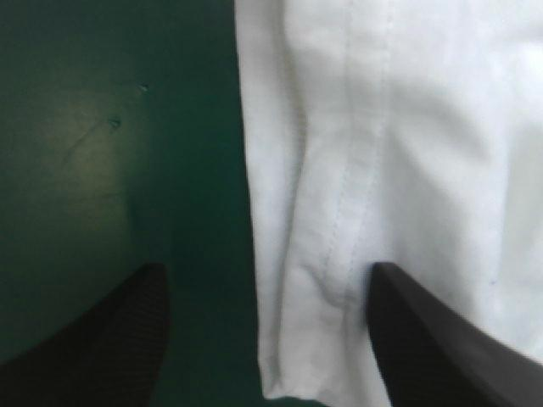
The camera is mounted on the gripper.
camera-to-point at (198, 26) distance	113 mm.
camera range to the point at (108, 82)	117 mm.
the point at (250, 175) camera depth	123 mm.
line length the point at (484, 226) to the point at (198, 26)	93 mm.
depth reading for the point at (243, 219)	129 mm.
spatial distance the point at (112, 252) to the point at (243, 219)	43 mm.
